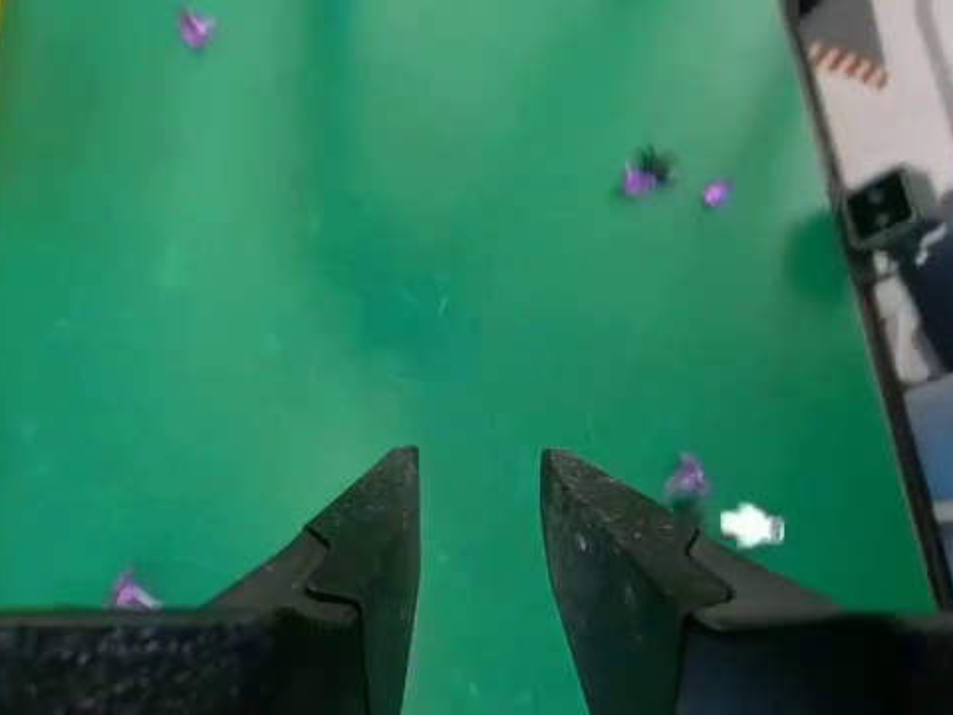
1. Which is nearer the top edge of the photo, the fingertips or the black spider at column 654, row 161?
The black spider at column 654, row 161 is nearer the top of the photo than the fingertips.
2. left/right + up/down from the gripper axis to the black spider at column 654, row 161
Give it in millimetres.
You'd move 141 millimetres right and 36 millimetres up.
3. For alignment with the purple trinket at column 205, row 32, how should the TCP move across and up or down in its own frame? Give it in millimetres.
Go 132 millimetres left and 107 millimetres up.
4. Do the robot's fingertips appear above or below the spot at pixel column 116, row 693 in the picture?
The robot's fingertips appear above the spot at pixel column 116, row 693 in the picture.
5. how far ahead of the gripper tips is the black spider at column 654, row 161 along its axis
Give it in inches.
Around 13.7 inches forward.
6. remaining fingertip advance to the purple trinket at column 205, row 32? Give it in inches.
11.7 inches more.
